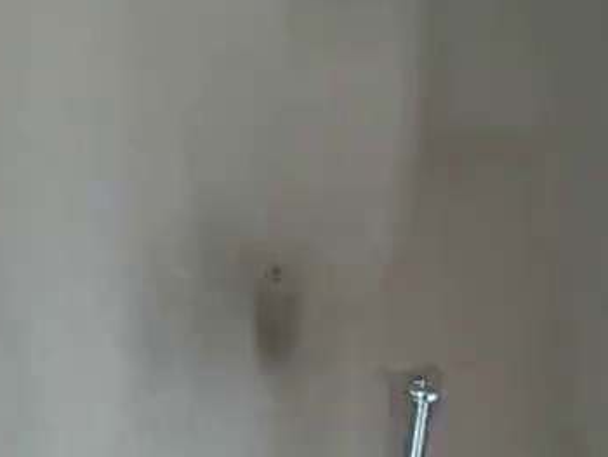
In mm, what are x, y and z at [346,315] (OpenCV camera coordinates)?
(12, 24, 188)

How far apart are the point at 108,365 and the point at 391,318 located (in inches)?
3.23

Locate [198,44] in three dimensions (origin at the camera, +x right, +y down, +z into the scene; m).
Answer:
(-0.027, -0.047, 0.183)

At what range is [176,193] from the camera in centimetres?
19.0

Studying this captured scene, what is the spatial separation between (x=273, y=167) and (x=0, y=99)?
74 mm

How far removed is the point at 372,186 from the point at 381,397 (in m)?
0.060

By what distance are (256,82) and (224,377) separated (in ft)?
0.271

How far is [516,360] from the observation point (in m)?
0.184

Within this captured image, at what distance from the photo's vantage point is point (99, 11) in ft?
0.607

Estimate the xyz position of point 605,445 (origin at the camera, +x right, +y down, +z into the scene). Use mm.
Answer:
(88, 64, 184)

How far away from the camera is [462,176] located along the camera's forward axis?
179 mm

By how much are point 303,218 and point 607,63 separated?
90mm

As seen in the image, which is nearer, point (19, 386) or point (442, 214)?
point (442, 214)

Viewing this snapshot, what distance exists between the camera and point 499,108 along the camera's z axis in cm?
17.5

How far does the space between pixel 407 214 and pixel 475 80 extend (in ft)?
0.129

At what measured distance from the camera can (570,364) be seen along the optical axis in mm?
182

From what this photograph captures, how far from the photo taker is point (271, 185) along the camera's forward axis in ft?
0.609

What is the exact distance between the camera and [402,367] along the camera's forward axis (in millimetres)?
189

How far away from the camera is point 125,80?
0.187 meters

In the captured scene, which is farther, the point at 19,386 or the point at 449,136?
the point at 19,386
